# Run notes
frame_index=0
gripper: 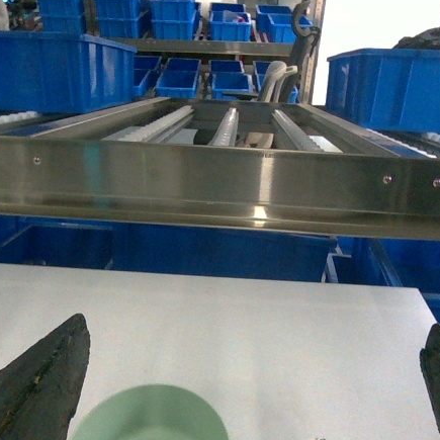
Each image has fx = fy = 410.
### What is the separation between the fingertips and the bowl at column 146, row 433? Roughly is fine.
Approx. 11 in.

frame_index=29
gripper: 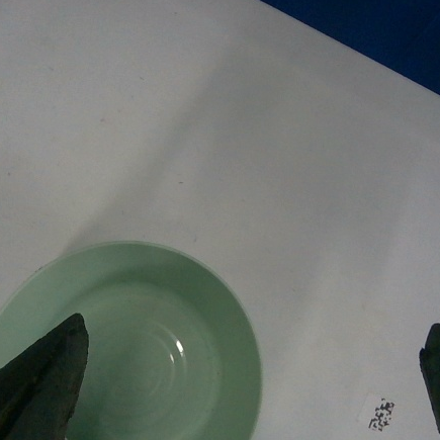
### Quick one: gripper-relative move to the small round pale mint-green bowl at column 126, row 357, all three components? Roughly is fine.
Left by 2 in; down by 3 in; forward by 3 in.

